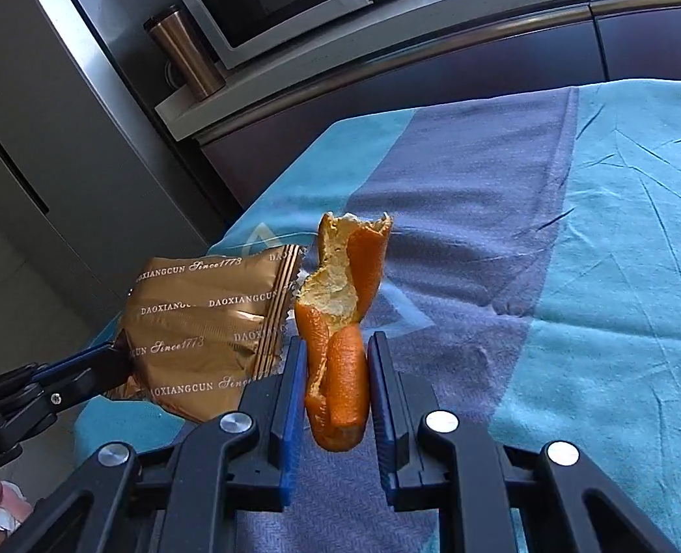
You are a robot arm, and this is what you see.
Tell me how far into the scene the spot at (636, 18) sits, measured from the camera. Report lengths in cm. Answer: 34.0 centimetres
Tell me how far into the scene the spot at (140, 329) sits, measured from the camera. Report lengths in cm. Answer: 16.0 centimetres
Tell me how far into the scene the spot at (440, 359) sits, measured from the camera. Report lengths in cm. Answer: 18.3 centimetres
Tell me how far into the scene the spot at (573, 375) sits, measured from the camera. Report lengths in cm. Answer: 14.5 centimetres
Tell me how far into the scene the spot at (493, 445) sits, measured from the camera. Report lengths in cm. Answer: 7.3 centimetres
Tell me how far into the scene the spot at (395, 102) sits, measured from the camera. Report lengths in cm. Answer: 55.5 centimetres
